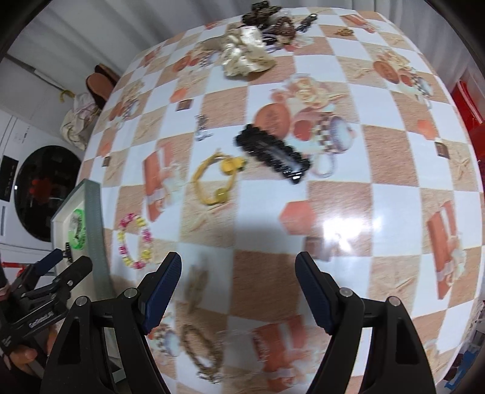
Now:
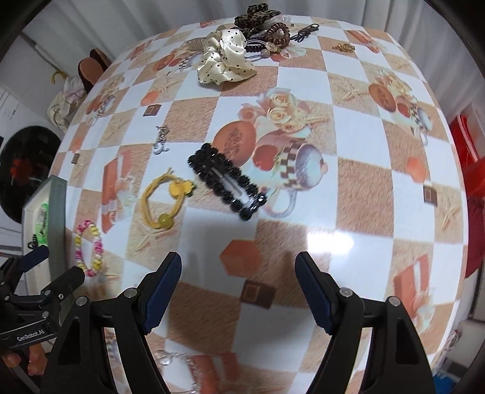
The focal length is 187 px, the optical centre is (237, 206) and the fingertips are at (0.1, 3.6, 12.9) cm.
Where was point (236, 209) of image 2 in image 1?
[287, 175]
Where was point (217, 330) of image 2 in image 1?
[282, 293]
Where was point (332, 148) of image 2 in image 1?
[355, 118]
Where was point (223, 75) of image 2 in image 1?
[249, 67]
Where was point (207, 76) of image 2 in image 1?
[234, 69]
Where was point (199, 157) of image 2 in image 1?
[244, 136]
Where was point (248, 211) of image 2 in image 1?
[298, 175]
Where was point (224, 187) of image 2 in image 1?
[273, 157]
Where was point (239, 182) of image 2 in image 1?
[285, 152]
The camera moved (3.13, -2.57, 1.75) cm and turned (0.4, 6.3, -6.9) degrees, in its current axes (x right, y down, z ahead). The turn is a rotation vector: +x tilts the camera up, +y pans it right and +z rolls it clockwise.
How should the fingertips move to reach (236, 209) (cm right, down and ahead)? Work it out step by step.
Match in image 1: (287, 175)
Lens distortion: small
Corrected for the turn = (287, 175) rotated by (-0.4, -6.3, 6.9) degrees = (269, 182)
Shift in x = 269 - 236 = 33 px
Pixels from centre = 269 - 237 = 32 px
Depth = (focal length · move right - pixels from centre · move ahead) / shift = (187 · 3.13 - 32 · 1.75) / 33 = (585.31 - 56) / 33 = 529.31 / 33 = 16.0 cm
Right of the camera = (x - centre x) · depth / focal length = (236 - 237) · 16.0 / 187 = -0.1 cm
Down from the camera = (y - centre y) · depth / focal length = (209 - 206) · 16.0 / 187 = 0.3 cm
Offset = (right, down, depth) - fingertips = (-0.1, 0.3, 16.0) - (0.1, 3.6, 12.9) = (-0.2, -3.3, 3.1) cm
Between the fingers? no
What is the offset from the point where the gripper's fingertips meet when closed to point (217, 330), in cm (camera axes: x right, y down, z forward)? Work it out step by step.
Match in image 1: (282, 293)
Lens distortion: too large to triangulate
Depth by eye ≈ 13.5 cm
Right of the camera ≈ -1.7 cm
Down from the camera ≈ 10.7 cm
Offset = (right, down, depth) - fingertips = (-1.7, 10.7, 13.5) - (0.1, 3.6, 12.9) = (-1.8, 7.1, 0.6) cm
Between the fingers? no
